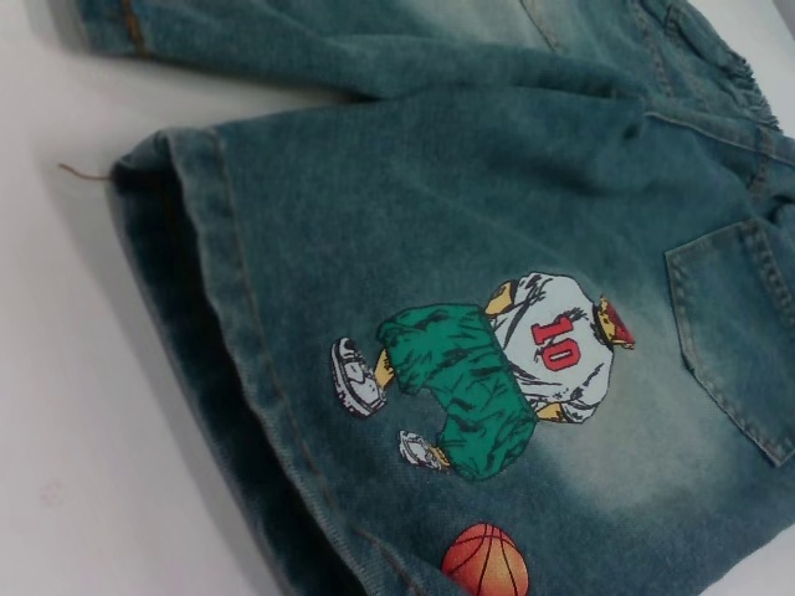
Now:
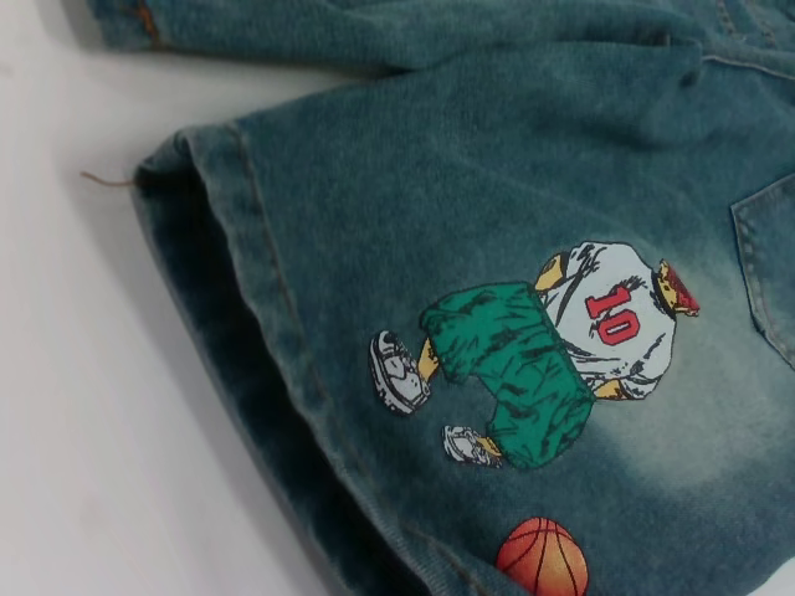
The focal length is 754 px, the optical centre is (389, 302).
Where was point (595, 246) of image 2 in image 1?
[542, 277]
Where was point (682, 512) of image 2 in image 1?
[616, 531]
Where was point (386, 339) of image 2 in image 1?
[347, 345]
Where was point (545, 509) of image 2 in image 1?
[491, 517]
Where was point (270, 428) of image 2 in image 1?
[230, 423]
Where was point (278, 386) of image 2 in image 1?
[240, 383]
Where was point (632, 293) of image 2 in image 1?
[574, 324]
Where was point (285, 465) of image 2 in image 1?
[242, 459]
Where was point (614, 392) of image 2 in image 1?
[555, 415]
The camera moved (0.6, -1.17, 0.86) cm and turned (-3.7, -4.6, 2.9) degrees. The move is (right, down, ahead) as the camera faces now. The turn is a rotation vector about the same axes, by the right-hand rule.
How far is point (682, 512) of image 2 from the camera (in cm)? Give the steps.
Same point in image 1: (616, 531)
Lens distortion: small
With the camera's turn undone = (616, 531) rotated by (3.7, 4.6, -2.9) degrees = (690, 471)
Parallax in y = 471 - 512 = -41 px
Pixels from centre = 471 - 302 = 169 px
Depth = (focal length × move down - pixels from centre × move ahead) / parallax = (754 × (-1.17) - 169 × 0.86) / (-41) = (-882.18 - 145.34) / (-41) = -1027.52 / (-41) = 25.1 cm
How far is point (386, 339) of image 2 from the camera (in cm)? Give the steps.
Same point in image 1: (347, 345)
Lens distortion: small
With the camera's turn undone = (347, 345) rotated by (3.7, 4.6, -2.9) degrees = (409, 297)
Parallax in y = 297 - 339 = -42 px
Pixels from centre = 297 - 302 = -5 px
Depth = (focal length × move down - pixels from centre × move ahead) / parallax = (754 × (-1.17) - (-5) × 0.86) / (-42) = (-882.18 - (-4.3)) / (-42) = -877.88 / (-42) = 20.9 cm
